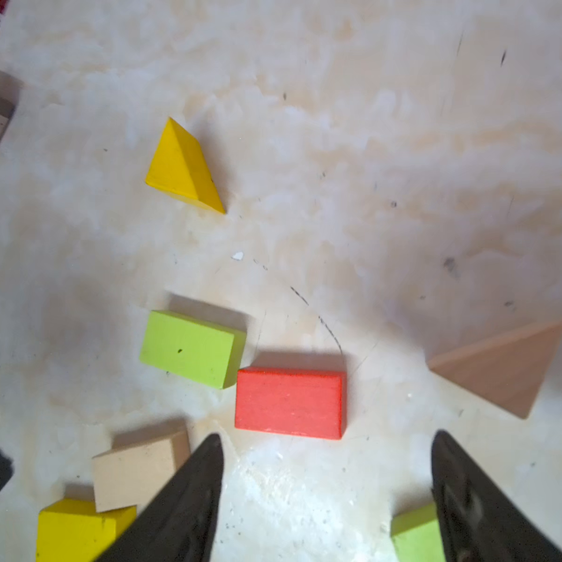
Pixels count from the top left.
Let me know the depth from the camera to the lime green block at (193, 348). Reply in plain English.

Relative to the camera, the lime green block at (193, 348) sits at a depth of 17.7 centimetres.

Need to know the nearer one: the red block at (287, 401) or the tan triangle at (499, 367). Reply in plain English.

Between the red block at (287, 401) and the tan triangle at (499, 367), the one more in the foreground is the tan triangle.

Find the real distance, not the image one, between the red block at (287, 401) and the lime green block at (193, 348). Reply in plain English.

The distance from the red block at (287, 401) to the lime green block at (193, 348) is 6.1 centimetres.

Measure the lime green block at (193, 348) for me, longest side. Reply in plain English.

Lengthwise, the lime green block at (193, 348) comes in at around 5.9 centimetres.

